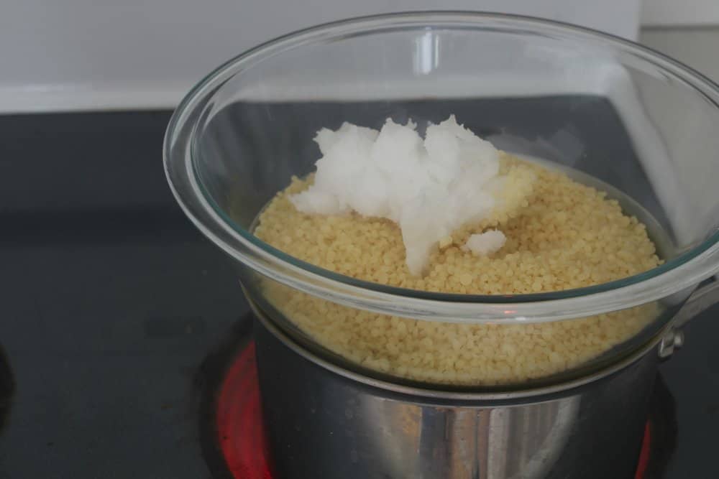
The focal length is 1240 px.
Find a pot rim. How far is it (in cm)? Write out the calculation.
Location: (449, 393)
Edges: (259, 321), (651, 352)
Apparent span = √((651 − 259)² + (352 − 321)²) = 393 px
Physical span ≈ 15.9 cm
Depth = focal length × physical span / apparent span = 1240 × 15.9 / 393 = 50.2 cm
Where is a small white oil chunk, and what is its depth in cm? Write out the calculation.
Location: (485, 243)
Edges: (461, 248), (506, 238)
Apparent span = √((506 − 461)² + (248 − 238)²) = 46 px
Physical span ≈ 1.9 cm
Depth = focal length × physical span / apparent span = 1240 × 1.9 / 46 = 51.2 cm
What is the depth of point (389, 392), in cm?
50.2
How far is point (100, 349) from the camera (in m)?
0.653
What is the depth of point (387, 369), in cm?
49.6
